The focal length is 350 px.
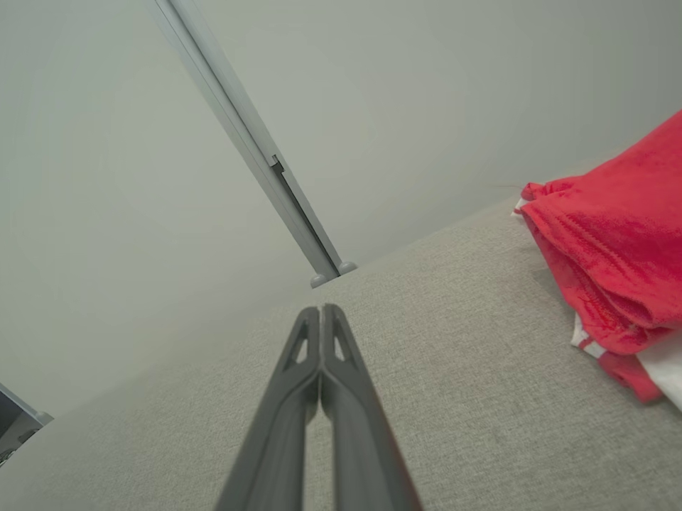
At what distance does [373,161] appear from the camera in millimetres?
668

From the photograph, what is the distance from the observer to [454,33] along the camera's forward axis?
59.1 centimetres

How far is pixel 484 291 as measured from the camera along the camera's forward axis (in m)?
0.274

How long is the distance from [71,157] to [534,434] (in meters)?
0.839

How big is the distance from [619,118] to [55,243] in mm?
1117

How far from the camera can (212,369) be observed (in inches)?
14.46

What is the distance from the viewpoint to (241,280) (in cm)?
76.5

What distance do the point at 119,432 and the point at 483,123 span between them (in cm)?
70.6

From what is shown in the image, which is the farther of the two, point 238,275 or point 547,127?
point 238,275

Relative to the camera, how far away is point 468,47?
0.599 meters

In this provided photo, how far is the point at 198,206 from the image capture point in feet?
2.303

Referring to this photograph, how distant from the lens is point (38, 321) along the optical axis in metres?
0.790

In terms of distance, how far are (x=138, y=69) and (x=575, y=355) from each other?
74.1 centimetres

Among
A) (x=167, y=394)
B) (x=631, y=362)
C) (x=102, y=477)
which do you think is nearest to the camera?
(x=631, y=362)

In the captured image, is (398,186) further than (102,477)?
Yes

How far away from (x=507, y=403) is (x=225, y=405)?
8.95 inches

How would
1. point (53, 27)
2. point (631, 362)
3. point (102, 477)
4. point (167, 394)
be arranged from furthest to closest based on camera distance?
point (53, 27)
point (167, 394)
point (102, 477)
point (631, 362)

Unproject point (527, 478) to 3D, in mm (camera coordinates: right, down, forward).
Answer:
(85, 101, 156)

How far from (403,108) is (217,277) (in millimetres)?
501

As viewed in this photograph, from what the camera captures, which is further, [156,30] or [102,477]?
[156,30]

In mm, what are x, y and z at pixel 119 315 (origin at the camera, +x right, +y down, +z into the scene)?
(-531, 143, 793)

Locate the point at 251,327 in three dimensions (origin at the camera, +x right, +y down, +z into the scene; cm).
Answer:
(-11.1, 8.9, 42.1)

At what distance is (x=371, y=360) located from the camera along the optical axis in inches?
10.38
